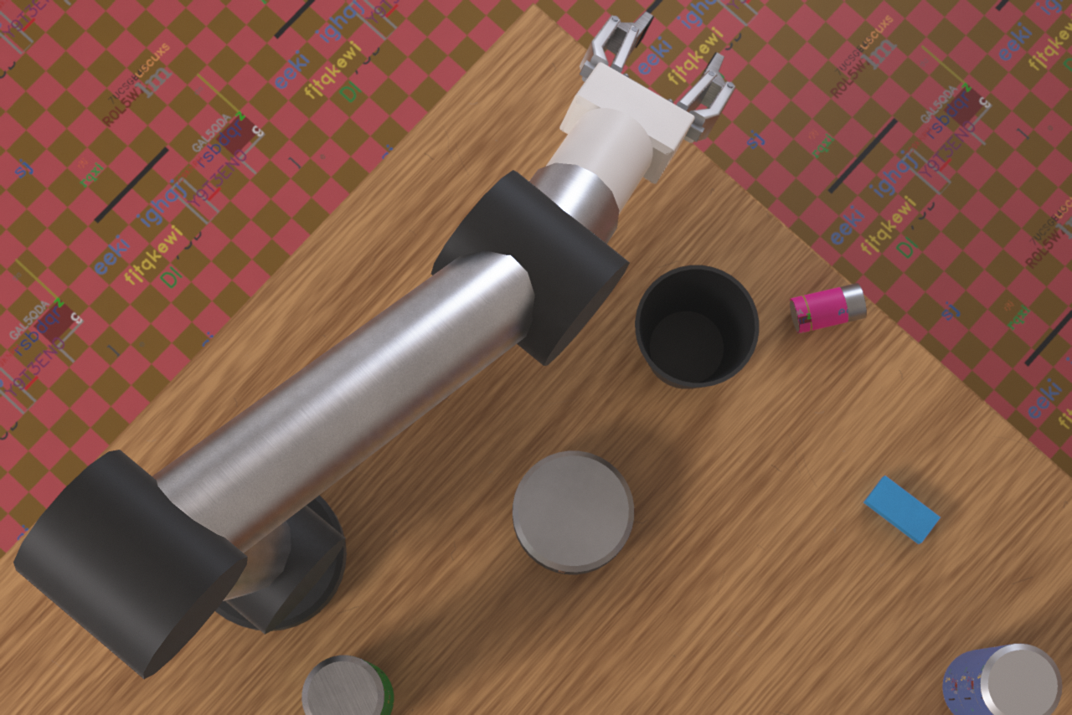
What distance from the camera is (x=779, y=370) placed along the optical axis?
1.589m

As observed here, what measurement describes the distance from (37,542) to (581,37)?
1.252 meters

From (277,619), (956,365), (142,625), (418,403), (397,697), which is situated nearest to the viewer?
(142,625)

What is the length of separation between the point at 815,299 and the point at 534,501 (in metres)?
0.248

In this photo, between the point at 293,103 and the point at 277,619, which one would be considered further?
the point at 293,103

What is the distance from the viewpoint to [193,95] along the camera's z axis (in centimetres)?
224.3

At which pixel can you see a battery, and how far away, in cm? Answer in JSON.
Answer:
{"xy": [827, 308], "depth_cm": 157.1}

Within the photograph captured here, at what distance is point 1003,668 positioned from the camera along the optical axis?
1423 millimetres

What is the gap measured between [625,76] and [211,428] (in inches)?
15.44

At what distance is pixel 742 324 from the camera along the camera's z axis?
1.531m

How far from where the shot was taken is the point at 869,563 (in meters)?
1.567

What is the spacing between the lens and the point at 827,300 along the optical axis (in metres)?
1.572

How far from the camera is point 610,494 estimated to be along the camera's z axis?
5.045 feet

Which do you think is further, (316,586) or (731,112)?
(731,112)

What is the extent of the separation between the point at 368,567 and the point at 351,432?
1.217 feet

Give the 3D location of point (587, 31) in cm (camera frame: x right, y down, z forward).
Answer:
(5.3, -33.4, 226.0)

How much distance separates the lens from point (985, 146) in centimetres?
224.6

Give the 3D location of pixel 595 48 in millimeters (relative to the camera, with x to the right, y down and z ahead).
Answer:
(40, -207, 1477)
